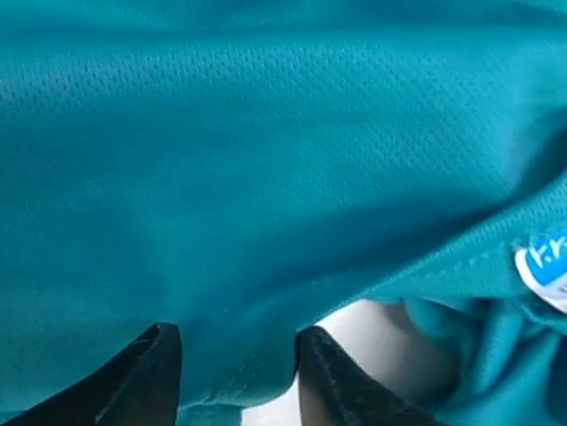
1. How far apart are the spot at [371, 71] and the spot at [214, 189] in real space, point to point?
~4.0 centimetres.
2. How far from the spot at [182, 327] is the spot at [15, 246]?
~4.2 centimetres.
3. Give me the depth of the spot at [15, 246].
~12.9 centimetres.
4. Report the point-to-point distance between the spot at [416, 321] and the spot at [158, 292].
~7.5 centimetres.
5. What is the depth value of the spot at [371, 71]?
~12.4 centimetres.
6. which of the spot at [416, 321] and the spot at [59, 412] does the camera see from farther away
The spot at [416, 321].
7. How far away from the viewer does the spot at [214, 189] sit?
~13.2 centimetres.
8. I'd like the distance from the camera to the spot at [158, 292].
~14.1 centimetres.
